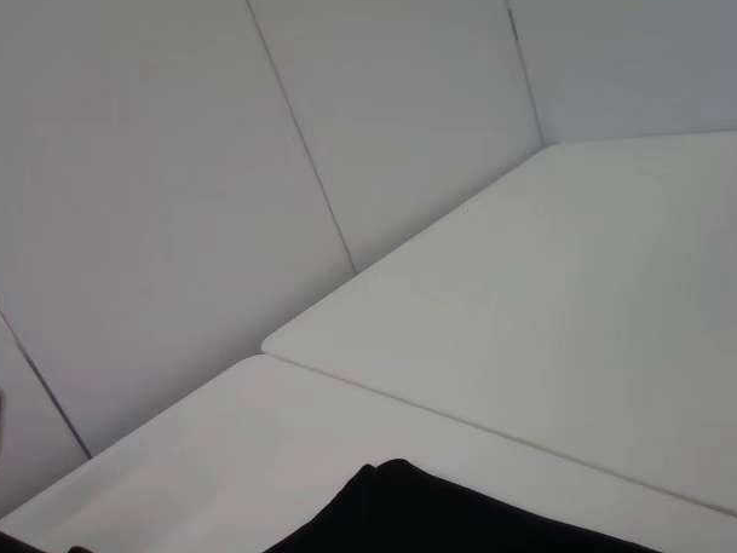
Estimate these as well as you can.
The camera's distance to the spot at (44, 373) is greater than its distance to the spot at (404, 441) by 0.179 m.
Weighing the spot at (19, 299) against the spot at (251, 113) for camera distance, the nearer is the spot at (19, 299).
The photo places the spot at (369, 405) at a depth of 0.647 m.
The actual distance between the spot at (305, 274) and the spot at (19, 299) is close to 0.326 m.
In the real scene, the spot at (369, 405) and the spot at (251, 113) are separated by 0.389 m, point to point.
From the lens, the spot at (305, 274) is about 0.925 m away.
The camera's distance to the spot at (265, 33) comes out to 0.845 m.
